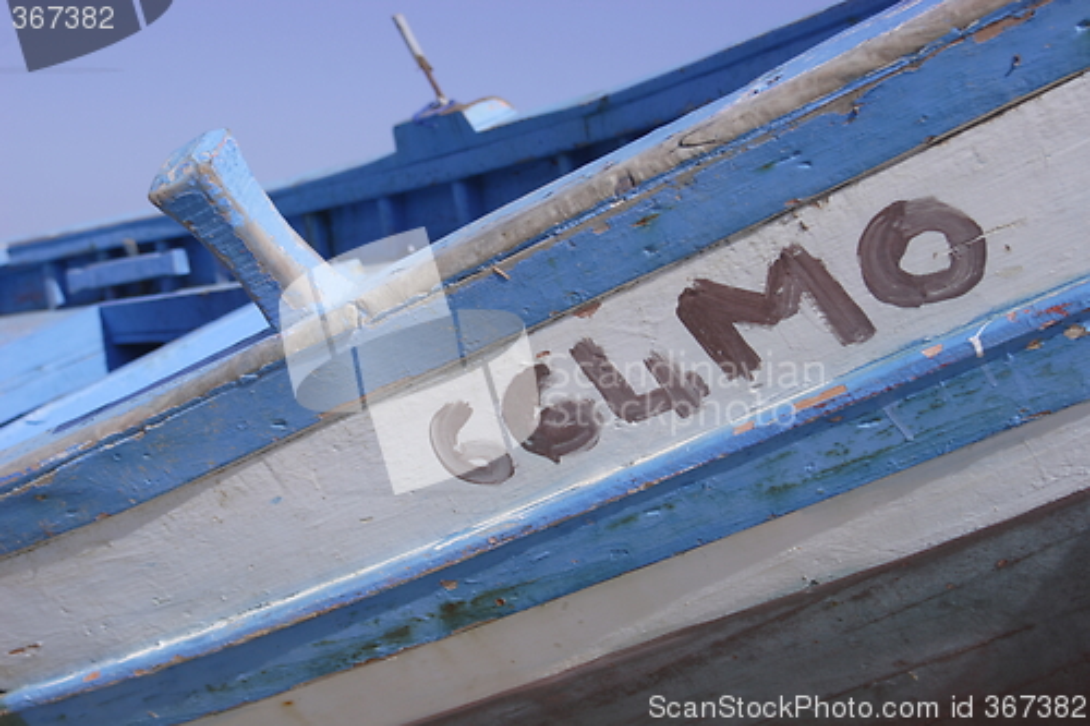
1. Compute the norm of the vector from the letter o at (897, 243) to the letter m at (768, 310).
approx. 11.0 cm
2. For this image, determine the depth of the letter o at (897, 243).
approx. 83.0 cm
3. What distance is the letter m from the camera at?
approx. 85.9 cm
4. Depth estimate for the surface at (827, 88), please.
approx. 80.0 cm
5. Where along the depth axis is the surface at (803, 415), counting from the camera?
approx. 87.7 cm
6. depth of the surface at (360, 426)
approx. 90.8 cm
